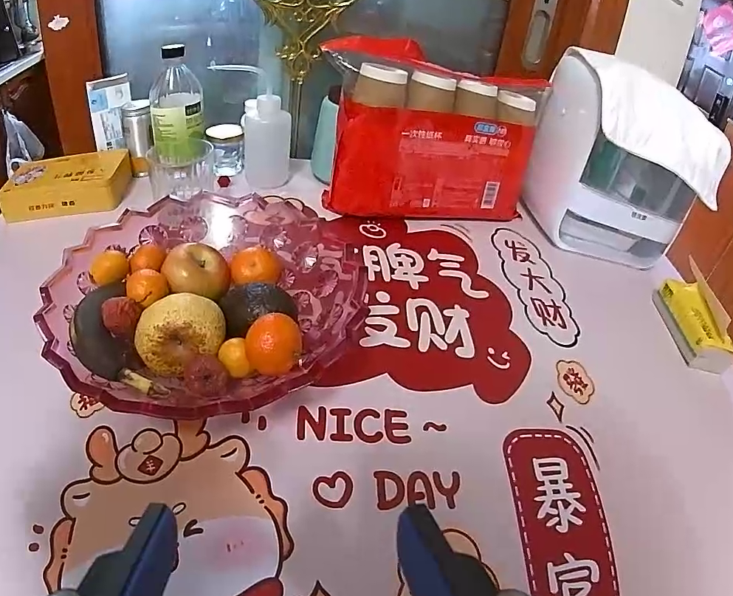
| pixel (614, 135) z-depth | 0.47 m |
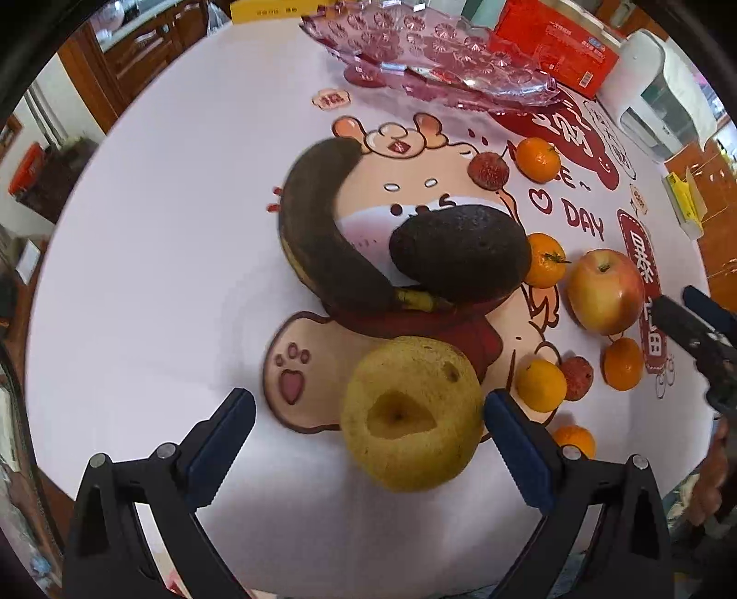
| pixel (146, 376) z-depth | 0.14 m |
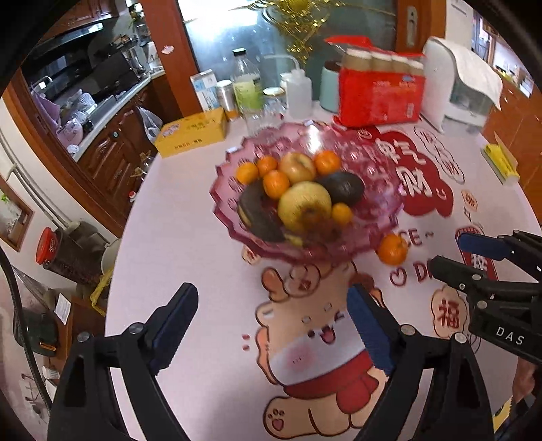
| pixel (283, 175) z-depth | 0.29 m |
